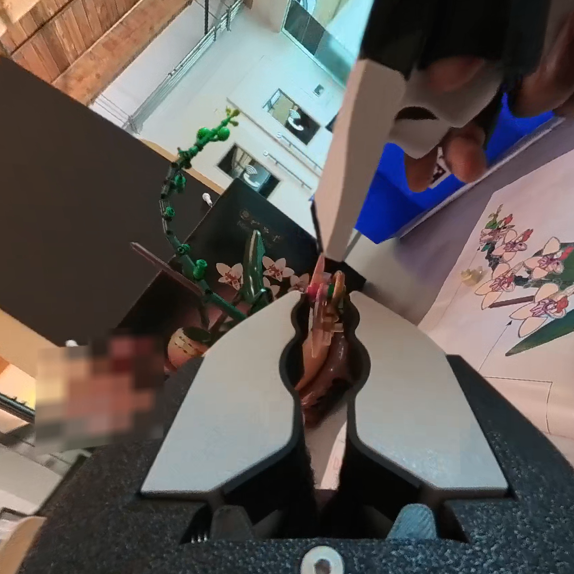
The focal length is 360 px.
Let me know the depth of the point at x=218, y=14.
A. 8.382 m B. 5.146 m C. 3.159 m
B
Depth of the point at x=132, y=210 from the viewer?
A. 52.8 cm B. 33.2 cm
A
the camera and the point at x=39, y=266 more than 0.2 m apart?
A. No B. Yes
B
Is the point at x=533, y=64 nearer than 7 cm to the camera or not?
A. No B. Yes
A
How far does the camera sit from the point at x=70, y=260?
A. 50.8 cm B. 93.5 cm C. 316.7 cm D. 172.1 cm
A
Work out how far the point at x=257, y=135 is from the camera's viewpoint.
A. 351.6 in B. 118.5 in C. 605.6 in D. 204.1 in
D
